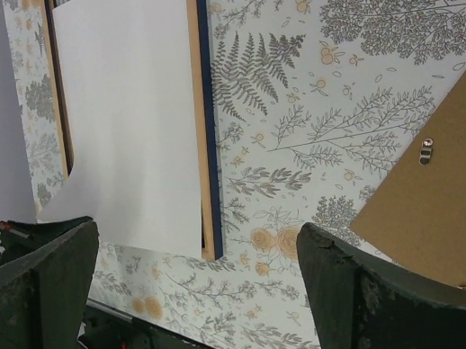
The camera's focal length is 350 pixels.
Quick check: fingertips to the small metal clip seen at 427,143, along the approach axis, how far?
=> 14.1 cm.
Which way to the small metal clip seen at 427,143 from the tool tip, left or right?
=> Looks like right.
